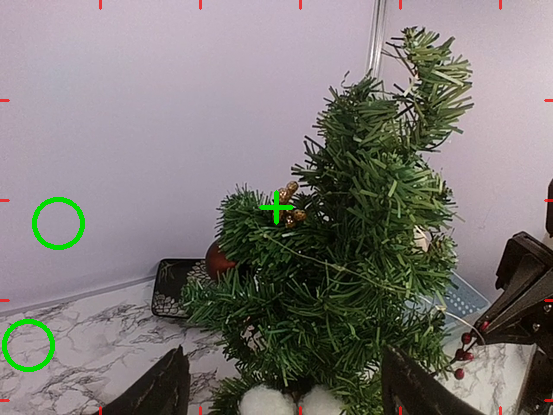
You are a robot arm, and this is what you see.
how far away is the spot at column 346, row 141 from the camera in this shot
about 0.172 m

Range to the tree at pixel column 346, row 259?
about 0.164 m

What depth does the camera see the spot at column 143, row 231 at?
about 0.587 m

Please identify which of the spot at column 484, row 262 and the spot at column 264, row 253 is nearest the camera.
the spot at column 264, row 253

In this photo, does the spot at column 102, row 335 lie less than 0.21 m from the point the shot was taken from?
no

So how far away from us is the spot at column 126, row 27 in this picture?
about 0.404 m

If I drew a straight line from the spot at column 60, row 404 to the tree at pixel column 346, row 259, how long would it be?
about 0.465 m

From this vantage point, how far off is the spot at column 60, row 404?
about 0.283 m

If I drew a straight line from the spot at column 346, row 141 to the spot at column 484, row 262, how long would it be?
about 0.731 m

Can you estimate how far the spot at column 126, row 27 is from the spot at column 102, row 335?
about 0.562 m

